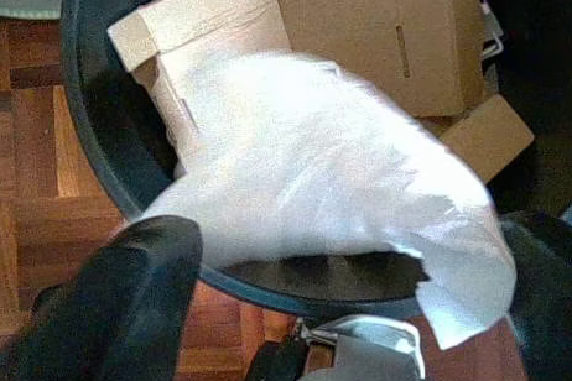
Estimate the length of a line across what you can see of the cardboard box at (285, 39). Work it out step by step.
Actual span ≈ 24.1 cm
Edges: (124, 64), (479, 10)
Span in the image = sqrt((479 - 124)^2 + (64 - 10)^2) = 359 px
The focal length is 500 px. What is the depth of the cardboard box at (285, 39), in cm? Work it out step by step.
Depth = focal length * actual span / span in the image = 500 * 24.1 / 359 = 33.6 cm
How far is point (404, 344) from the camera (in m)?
0.250
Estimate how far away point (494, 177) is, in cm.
34.2
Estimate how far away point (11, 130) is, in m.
0.592
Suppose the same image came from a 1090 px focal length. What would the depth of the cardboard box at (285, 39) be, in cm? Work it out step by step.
Depth = focal length * actual span / span in the image = 1090 * 24.1 / 359 = 73.2 cm
